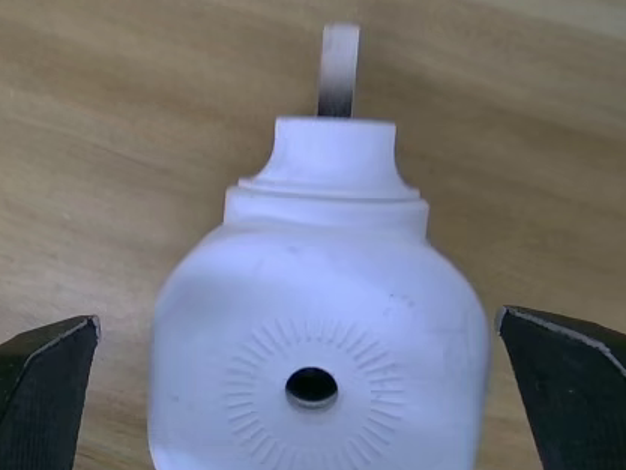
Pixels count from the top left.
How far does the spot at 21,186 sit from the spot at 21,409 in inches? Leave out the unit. 2.8
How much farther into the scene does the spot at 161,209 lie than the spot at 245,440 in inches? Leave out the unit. 1.5
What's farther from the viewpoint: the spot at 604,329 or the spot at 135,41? spot at 135,41
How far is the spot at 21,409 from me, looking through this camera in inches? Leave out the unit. 2.6
